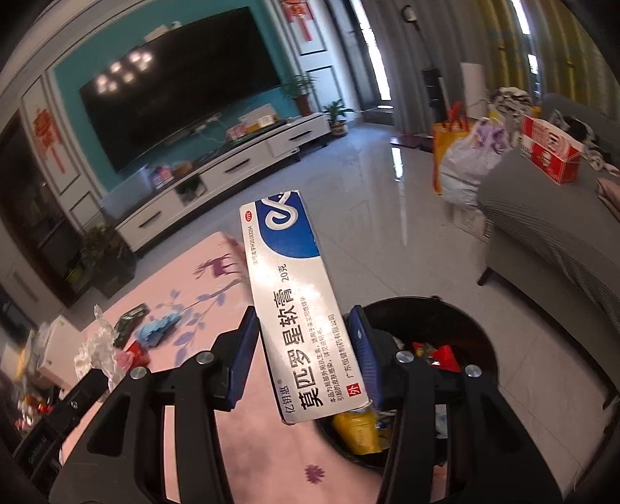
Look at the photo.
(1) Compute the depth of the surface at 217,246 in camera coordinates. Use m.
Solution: about 0.542 metres
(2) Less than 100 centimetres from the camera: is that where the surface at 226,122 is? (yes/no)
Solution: no
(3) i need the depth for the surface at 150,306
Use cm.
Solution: about 46.0 centimetres
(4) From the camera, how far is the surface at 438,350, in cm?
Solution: about 28.6 centimetres
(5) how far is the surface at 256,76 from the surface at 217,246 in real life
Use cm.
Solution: about 190.6 centimetres
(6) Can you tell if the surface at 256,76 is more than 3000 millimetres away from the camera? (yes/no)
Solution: no
